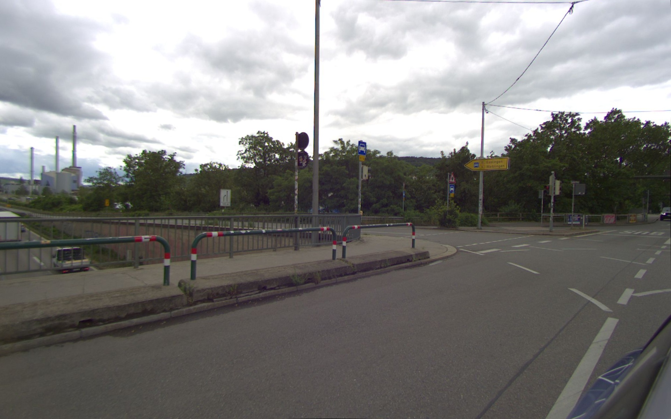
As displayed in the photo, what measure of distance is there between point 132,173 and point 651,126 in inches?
3374

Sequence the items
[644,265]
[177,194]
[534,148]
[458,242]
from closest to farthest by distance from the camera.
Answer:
1. [644,265]
2. [458,242]
3. [534,148]
4. [177,194]

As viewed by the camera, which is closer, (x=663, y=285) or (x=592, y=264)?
(x=663, y=285)

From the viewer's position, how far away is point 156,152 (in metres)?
61.9

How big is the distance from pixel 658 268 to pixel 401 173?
26076 mm

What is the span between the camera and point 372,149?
39.6m

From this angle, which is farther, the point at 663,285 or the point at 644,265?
the point at 644,265

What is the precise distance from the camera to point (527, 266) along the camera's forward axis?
852 cm

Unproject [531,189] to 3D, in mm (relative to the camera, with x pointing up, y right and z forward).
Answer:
(1615, 20587, 35575)

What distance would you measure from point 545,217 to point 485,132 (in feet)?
35.3

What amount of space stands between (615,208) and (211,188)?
55.1 meters

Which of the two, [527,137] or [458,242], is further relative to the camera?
[527,137]

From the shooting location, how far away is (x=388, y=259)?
807cm

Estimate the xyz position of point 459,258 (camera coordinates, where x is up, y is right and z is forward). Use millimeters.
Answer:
(-1419, 3542, 9543)

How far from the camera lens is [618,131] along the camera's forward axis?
40.8 metres

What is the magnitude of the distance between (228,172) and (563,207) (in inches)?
1785

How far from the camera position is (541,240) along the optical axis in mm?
15495

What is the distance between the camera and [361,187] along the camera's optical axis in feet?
117

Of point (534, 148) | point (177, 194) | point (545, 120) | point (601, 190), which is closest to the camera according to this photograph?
point (534, 148)

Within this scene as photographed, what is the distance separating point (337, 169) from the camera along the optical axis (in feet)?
118

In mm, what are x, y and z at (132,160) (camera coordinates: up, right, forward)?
(9028, -41603, 72852)

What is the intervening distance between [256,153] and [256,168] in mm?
2089

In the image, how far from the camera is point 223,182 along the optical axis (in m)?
56.3
